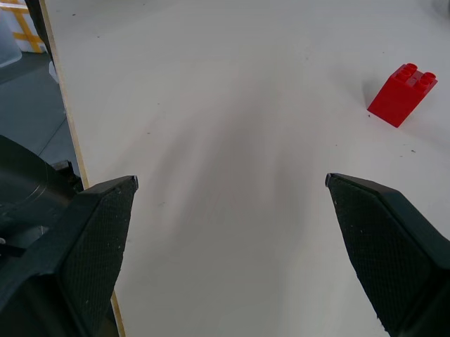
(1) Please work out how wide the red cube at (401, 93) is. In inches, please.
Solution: About 1.2 in
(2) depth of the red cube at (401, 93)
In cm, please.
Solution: About 22.4 cm
